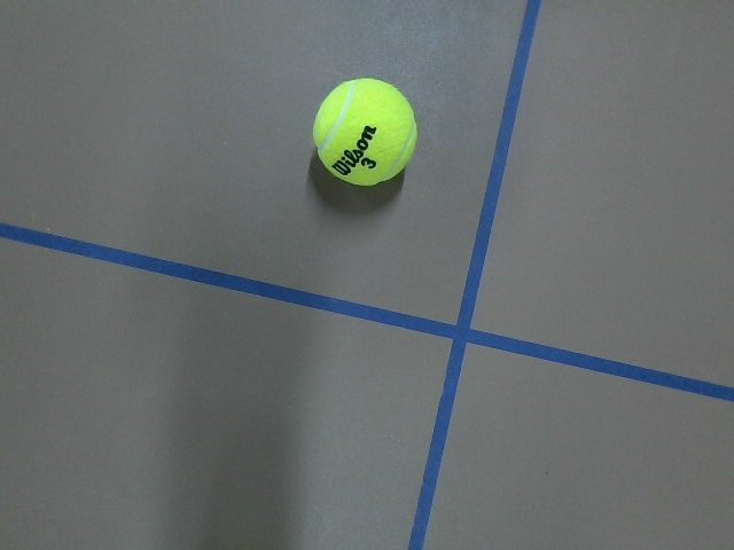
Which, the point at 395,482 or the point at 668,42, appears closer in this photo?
the point at 395,482

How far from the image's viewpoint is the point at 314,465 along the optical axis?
1.221 ft

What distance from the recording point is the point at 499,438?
1.240 feet

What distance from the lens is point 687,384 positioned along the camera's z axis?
386 millimetres

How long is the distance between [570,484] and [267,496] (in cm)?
21.4

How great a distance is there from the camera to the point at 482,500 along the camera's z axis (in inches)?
14.76

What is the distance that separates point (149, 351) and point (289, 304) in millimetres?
103

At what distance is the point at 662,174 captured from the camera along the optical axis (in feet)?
1.30

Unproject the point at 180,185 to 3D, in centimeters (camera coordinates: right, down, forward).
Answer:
(-13.2, -6.4, 38.1)

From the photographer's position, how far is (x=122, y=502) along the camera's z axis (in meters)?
0.37

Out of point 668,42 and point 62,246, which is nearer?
point 62,246

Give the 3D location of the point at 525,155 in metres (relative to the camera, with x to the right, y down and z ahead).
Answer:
(0.118, -0.088, 0.391)

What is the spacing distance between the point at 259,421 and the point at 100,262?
0.16 m

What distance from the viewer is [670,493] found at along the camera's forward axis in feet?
1.25

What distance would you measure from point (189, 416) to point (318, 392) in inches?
3.57

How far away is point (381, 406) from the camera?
1.235ft

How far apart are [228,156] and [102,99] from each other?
0.10 meters

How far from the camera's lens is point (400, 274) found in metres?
0.38

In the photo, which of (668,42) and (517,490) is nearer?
(517,490)

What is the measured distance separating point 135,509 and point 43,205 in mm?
222

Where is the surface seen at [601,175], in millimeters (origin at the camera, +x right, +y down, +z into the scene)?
(175, -73, 393)
